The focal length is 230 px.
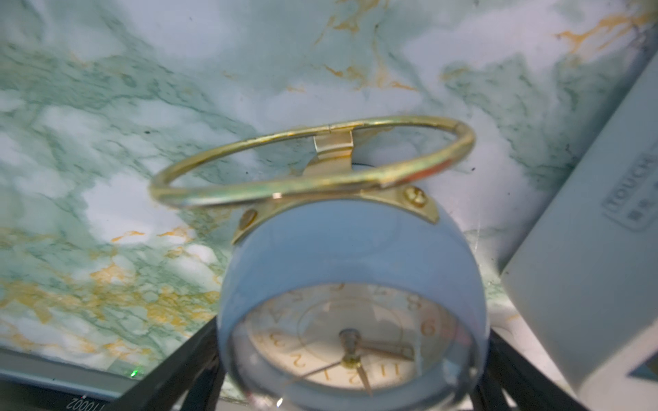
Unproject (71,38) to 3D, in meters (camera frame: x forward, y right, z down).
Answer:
(0.082, -0.095, -0.051)

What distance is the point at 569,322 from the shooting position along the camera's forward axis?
79 millimetres

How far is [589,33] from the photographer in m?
0.076

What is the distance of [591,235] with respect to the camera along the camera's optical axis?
77 millimetres

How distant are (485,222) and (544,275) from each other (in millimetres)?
27

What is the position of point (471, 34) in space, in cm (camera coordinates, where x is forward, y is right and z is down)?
(7.7, 4.4, -5.0)

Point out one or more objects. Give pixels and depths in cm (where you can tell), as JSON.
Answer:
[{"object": "tall digital clock", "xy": [588, 267], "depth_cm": 7.6}, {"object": "alarm clock", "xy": [349, 249]}]

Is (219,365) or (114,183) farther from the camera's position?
(114,183)

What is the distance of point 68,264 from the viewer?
122 mm

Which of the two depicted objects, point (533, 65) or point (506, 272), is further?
point (506, 272)

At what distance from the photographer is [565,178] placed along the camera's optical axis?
95 mm

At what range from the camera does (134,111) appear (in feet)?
0.297

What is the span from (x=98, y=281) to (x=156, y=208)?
0.064 metres

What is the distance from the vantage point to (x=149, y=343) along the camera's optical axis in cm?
14.5

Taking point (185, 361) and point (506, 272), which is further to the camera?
point (506, 272)

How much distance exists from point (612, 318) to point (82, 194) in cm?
20.6

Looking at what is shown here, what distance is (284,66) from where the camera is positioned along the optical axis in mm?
83
